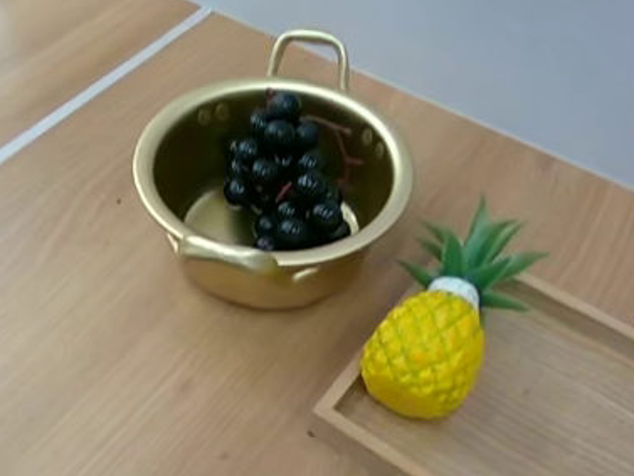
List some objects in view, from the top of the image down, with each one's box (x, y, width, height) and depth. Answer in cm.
1. gold metal pot: [133, 30, 281, 279], 43.1 cm
2. yellow toy pineapple: [360, 200, 185, 219], 31.8 cm

